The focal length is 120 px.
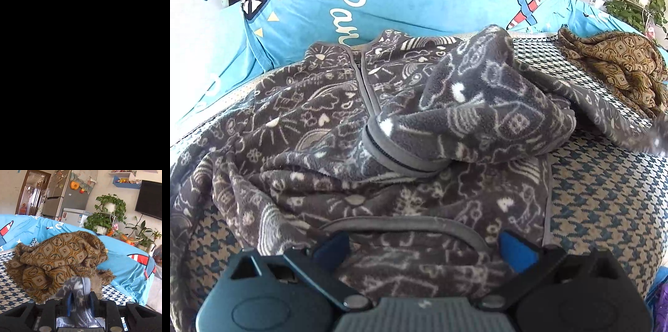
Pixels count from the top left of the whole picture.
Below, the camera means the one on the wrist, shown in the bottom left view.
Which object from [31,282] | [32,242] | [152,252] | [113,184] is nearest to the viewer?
[31,282]

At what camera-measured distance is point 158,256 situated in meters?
1.181

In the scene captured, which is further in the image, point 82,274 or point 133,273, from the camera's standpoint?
point 133,273

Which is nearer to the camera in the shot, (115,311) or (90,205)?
(115,311)

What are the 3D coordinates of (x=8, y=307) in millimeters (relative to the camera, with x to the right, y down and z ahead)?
(-159, 118, 206)

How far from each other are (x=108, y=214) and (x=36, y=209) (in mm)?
3112

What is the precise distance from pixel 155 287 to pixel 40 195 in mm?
4062

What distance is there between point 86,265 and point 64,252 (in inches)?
3.14

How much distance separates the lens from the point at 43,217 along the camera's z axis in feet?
7.427

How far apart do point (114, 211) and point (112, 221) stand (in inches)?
5.58

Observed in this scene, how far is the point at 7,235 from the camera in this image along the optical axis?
1.512 feet

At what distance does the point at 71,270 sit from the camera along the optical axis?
0.992ft

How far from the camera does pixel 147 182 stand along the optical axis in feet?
4.309

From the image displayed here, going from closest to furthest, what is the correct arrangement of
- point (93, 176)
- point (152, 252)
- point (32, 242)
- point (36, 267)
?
point (36, 267)
point (32, 242)
point (152, 252)
point (93, 176)

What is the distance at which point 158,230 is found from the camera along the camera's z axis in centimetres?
128.9

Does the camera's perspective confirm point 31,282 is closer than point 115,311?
No

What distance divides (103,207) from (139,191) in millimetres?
621

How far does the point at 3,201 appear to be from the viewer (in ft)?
9.193

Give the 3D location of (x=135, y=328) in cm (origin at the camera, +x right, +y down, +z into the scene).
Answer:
(2.9, 4.0, 4.9)

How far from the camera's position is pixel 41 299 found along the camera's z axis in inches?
10.37

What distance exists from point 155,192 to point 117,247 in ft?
4.576

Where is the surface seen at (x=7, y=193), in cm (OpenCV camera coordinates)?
(-212.7, -177.0, 280.5)

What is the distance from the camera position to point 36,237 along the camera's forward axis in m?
0.600
